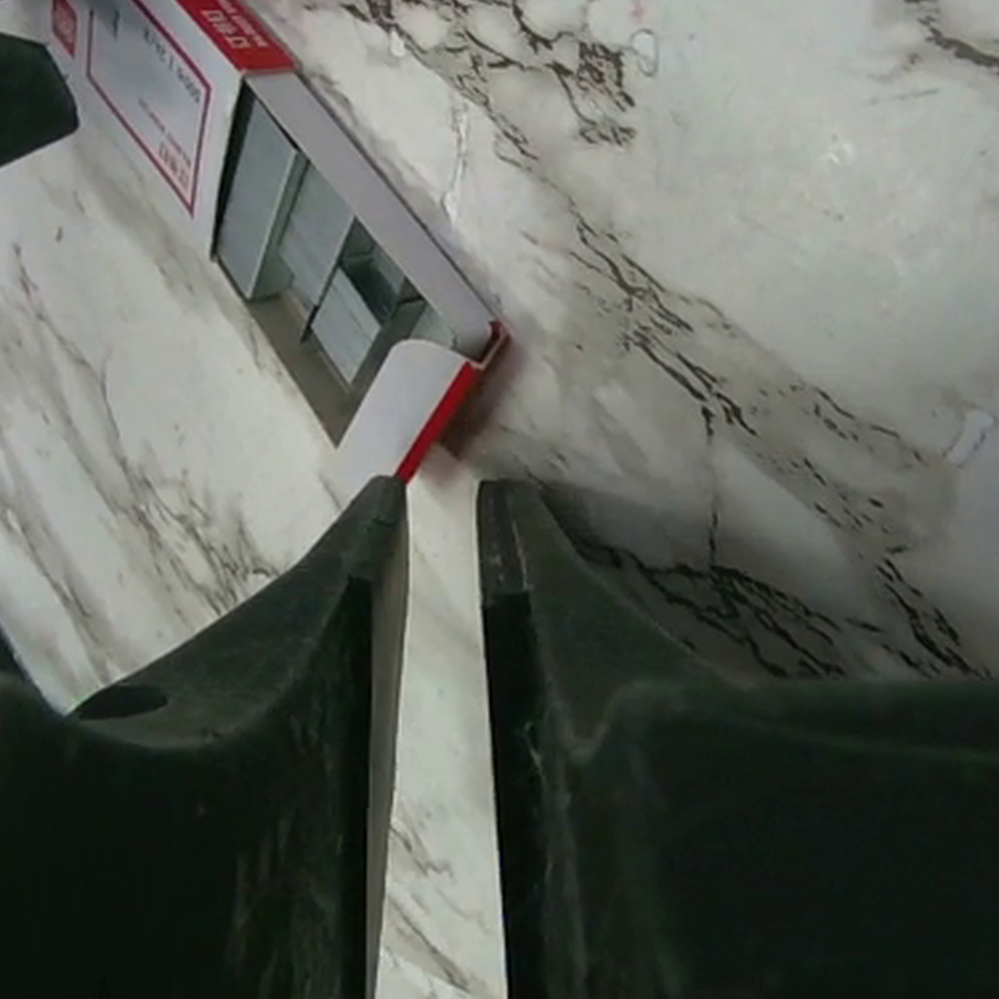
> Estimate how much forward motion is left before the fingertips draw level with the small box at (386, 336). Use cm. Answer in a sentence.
Ignoring sideways offset, the small box at (386, 336) is ahead of the fingertips along the approach axis by 2.3 cm.
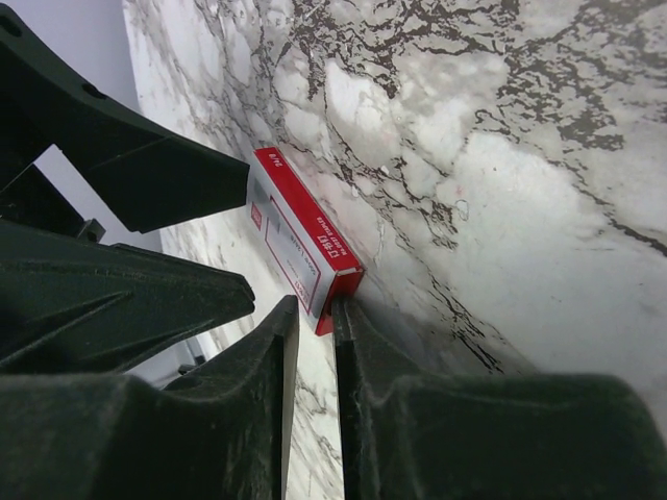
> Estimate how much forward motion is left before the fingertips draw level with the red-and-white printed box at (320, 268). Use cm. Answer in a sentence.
Ignoring sideways offset, the red-and-white printed box at (320, 268) is ahead of the fingertips along the approach axis by 0.6 cm.
